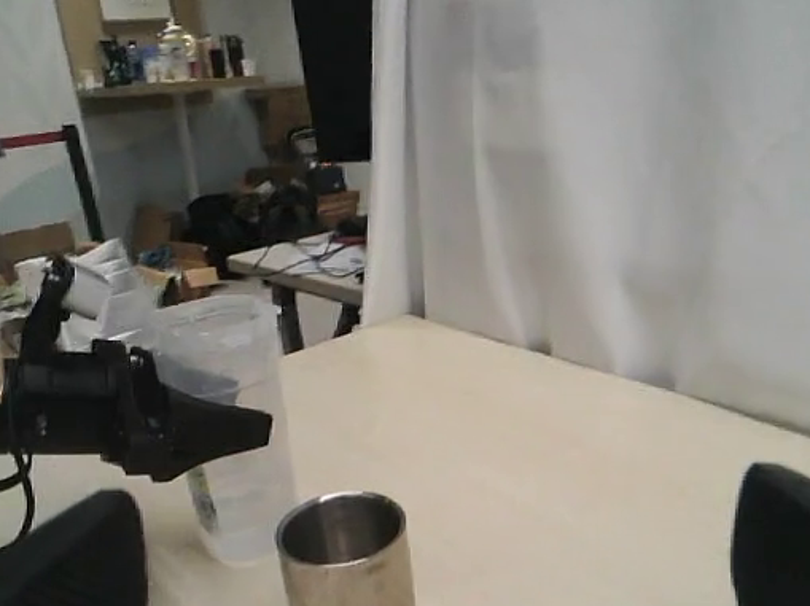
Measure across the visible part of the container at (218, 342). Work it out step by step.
Actual size ~ 18.3 cm
Edges: (211, 298), (239, 564)
Size in pixels = sqrt((239 - 211)**2 + (564 - 298)**2) = 267 px
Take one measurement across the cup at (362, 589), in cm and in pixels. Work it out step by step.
Actual size ~ 6.7 cm
Edges: (289, 599), (412, 583)
Size in pixels = sqrt((412 - 289)**2 + (599 - 583)**2) = 124 px
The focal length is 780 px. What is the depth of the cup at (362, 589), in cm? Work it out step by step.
Distance from the camera = focal length * actual size / size in pixels = 780 * 6.7 / 124 = 42.1 cm
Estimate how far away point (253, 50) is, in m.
5.44
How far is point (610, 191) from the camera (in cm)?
72.6
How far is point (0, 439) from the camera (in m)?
0.42
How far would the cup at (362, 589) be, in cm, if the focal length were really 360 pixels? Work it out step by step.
Distance from the camera = focal length * actual size / size in pixels = 360 * 6.7 / 124 = 19.5 cm
